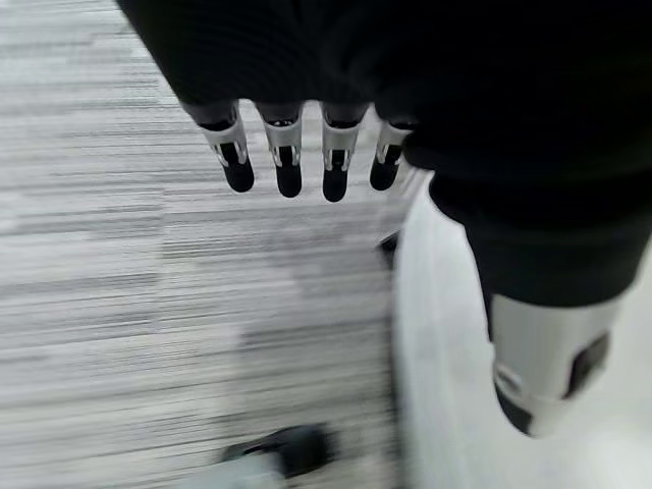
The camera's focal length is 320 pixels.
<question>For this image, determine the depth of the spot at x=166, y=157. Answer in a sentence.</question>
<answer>The spot at x=166, y=157 appears at a camera distance of 57.8 cm.</answer>
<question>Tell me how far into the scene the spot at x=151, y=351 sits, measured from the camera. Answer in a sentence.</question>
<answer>From where the picture was taken, the spot at x=151, y=351 is about 47.3 cm away.</answer>
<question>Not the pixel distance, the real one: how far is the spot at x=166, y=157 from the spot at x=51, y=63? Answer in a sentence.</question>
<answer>The real-world distance between the spot at x=166, y=157 and the spot at x=51, y=63 is approximately 32.5 cm.</answer>
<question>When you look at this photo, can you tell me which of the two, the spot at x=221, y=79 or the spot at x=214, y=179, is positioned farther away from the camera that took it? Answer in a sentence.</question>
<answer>Between the spot at x=221, y=79 and the spot at x=214, y=179, the greater distance from the camera belongs to the spot at x=214, y=179.</answer>
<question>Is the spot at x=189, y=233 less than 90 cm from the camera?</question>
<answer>Yes</answer>
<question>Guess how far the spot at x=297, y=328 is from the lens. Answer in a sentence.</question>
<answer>In this image, the depth of the spot at x=297, y=328 is roughly 50.7 cm.</answer>
